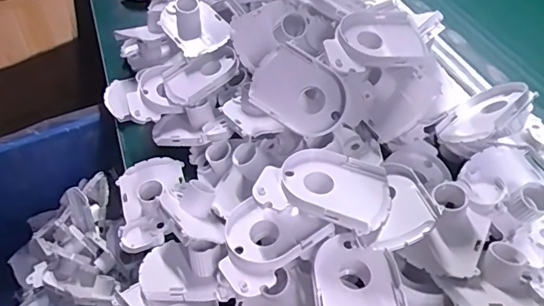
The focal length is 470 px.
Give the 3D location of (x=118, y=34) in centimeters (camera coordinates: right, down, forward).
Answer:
(-18.9, -14.6, 56.3)

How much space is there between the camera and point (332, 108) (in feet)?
1.335

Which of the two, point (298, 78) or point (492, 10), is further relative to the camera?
point (492, 10)

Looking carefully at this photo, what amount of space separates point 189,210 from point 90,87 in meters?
1.059

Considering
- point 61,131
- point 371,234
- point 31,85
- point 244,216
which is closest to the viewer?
point 371,234

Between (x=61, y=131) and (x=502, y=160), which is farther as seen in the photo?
(x=61, y=131)

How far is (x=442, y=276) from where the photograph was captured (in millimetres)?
359

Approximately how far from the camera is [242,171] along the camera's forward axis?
438 mm

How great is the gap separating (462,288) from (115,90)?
0.431 m

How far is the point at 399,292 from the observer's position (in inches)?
13.70

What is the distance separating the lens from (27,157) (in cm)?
75.1

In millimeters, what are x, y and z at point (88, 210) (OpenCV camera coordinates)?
(-298, 93, 748)

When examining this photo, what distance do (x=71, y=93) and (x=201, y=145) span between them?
3.384 ft

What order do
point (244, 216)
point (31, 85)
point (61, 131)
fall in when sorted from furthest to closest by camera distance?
point (31, 85), point (61, 131), point (244, 216)

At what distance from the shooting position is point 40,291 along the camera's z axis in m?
0.764

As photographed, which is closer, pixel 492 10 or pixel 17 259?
pixel 17 259

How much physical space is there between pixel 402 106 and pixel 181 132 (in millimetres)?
226

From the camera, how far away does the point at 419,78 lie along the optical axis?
415mm

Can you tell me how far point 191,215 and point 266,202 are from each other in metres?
0.087

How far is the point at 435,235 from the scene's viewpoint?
37.8 cm

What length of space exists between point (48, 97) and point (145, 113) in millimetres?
1046

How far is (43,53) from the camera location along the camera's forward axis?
119.0 centimetres

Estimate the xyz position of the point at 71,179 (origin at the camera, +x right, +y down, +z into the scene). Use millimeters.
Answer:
(-355, 47, 810)
